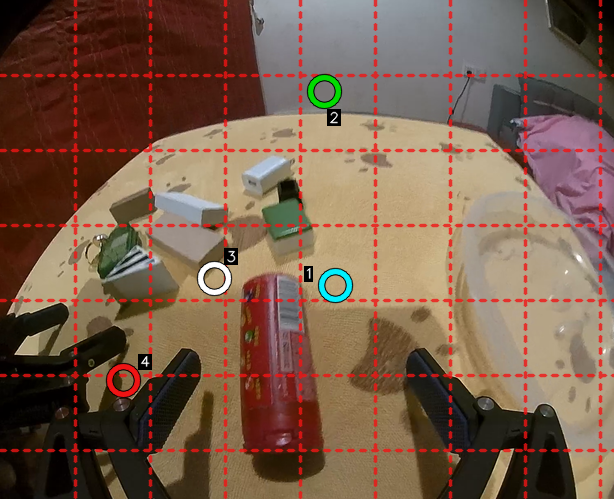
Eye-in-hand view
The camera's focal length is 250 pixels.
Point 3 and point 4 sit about 0.099 m from each other.
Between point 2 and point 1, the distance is 1.637 m.
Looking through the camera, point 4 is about 0.114 m away.
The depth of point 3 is 0.170 m.
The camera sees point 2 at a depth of 1.402 m.
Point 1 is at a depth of 0.157 m.
